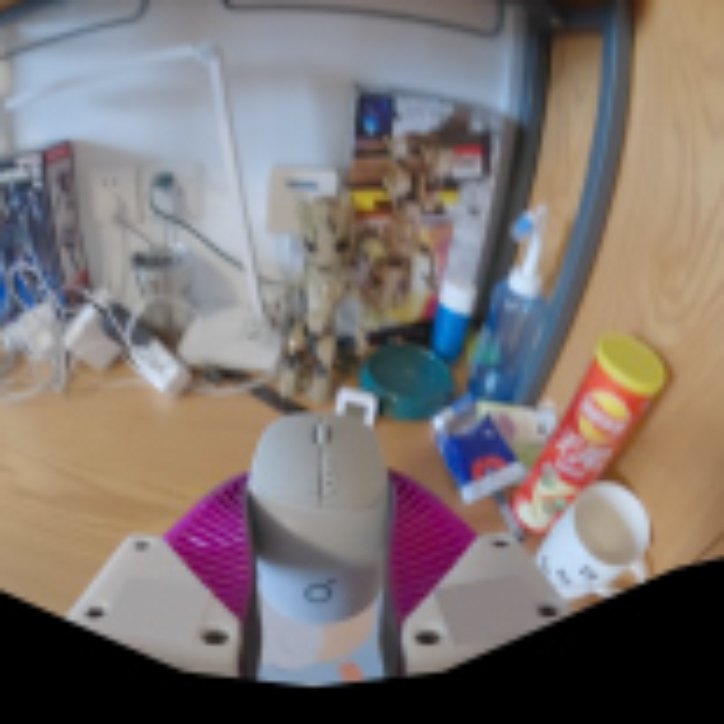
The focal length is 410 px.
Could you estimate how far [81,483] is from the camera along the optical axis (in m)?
0.348

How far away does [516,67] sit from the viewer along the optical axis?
0.423m

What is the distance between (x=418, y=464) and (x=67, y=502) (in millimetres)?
387

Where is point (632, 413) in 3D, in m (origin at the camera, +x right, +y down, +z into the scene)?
(0.216, 0.047, 0.268)

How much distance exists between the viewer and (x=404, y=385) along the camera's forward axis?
0.523 metres

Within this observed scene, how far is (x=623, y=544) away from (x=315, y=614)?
0.305m

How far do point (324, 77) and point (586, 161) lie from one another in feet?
1.130

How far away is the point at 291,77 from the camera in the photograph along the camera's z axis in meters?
0.426

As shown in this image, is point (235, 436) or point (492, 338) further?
point (492, 338)

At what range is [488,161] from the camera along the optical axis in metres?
0.454

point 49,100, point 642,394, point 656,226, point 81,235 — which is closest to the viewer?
point 642,394

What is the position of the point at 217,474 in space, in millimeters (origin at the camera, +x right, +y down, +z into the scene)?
(-149, 122, 403)

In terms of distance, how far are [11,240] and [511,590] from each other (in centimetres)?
68.5

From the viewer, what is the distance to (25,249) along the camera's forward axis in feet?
1.420

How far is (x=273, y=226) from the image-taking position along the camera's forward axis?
499mm

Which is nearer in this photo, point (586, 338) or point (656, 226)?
point (656, 226)

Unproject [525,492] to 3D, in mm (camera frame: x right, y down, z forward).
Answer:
(169, 136, 380)

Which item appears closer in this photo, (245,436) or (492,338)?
(245,436)

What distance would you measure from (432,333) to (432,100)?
13.05 inches

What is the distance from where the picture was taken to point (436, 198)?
18.96 inches

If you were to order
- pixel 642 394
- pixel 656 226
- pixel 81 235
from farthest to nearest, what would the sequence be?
pixel 81 235 → pixel 656 226 → pixel 642 394

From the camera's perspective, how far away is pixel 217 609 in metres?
0.073

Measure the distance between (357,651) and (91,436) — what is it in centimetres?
37.2
